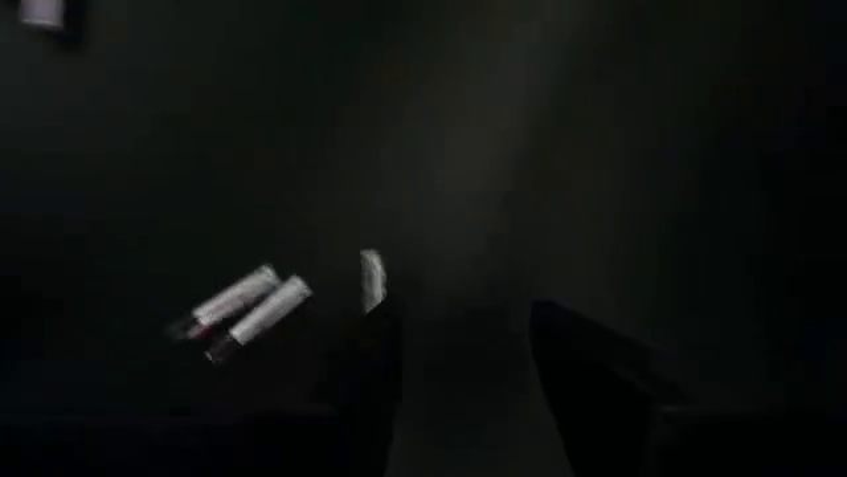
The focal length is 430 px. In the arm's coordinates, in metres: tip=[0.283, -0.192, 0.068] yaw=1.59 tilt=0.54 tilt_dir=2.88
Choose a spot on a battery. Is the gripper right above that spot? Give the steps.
Battery: pixel (286, 298)
Going straight down, the gripper lands at: (426, 315)
Gap right in the picture: about -0.055 m
Gap up in the picture: about 0.006 m
Picture right, in the arm's axes = (cos(yaw), sin(yaw)) = (cos(1.59), sin(1.59)) = (-0.019, 1.000)
Picture up, in the arm's axes = (-sin(yaw), cos(yaw)) = (-1.000, -0.019)
Move = gap right * picture right + gap up * picture up = -0.055 * (-0.019, 1.000) + 0.006 * (-1.000, -0.019) = (-0.005, -0.055) m
New position = tip + move = (0.283, -0.192) + (-0.005, -0.055) = (0.278, -0.247) m
Distance to move = sqrt((-0.005)^2 + (-0.055)^2) = 0.055 m
Lined up (within 0.02 m)? 0.055 >= 0.02, so no
